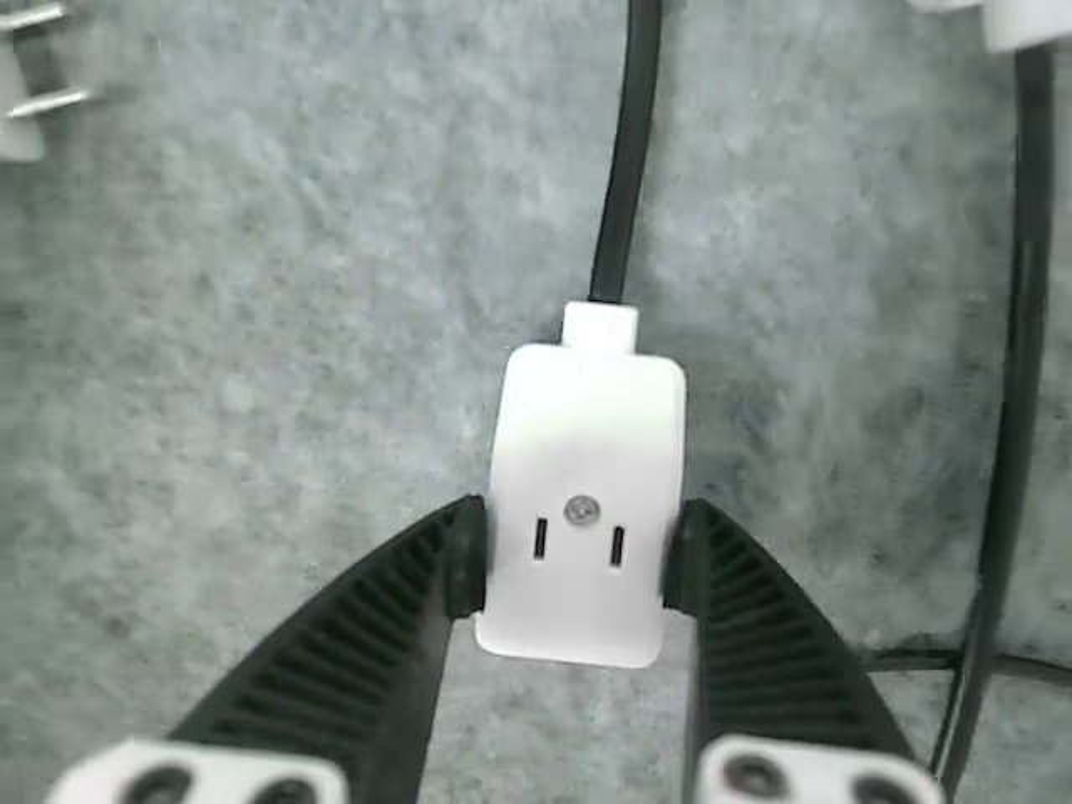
Width-wise, the held socket at column 590, row 429 comes in at 3 cm.
A ruler laid along the held socket at column 590, row 429 would read about 6 cm.
The picture puts the held socket at column 590, row 429 at a depth of 12 cm.
